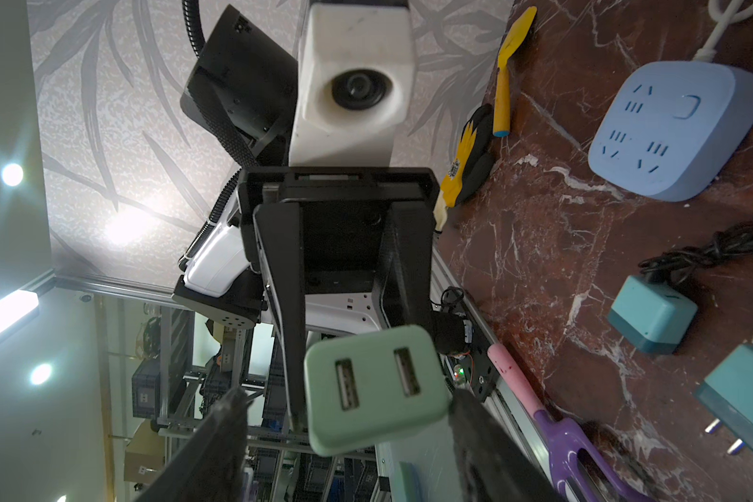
Question: Pulling the blue square socket block at [652, 312] toward the side edge of the photo it's closest to: right or left?
[A] right [B] left
Answer: [A]

Question: If a scanner read the photo column by column starting from the left, which would it reach first: the plug at [376, 391] or the blue square socket block at [652, 312]?
[A] the blue square socket block [B] the plug
Answer: [B]

Question: A rangefinder aimed at the plug at [376, 391] accidentally measured the blue square socket block at [652, 312] instead. Is the resulting reading for the plug at [376, 391] too high or too low?
[A] too low [B] too high
Answer: [B]

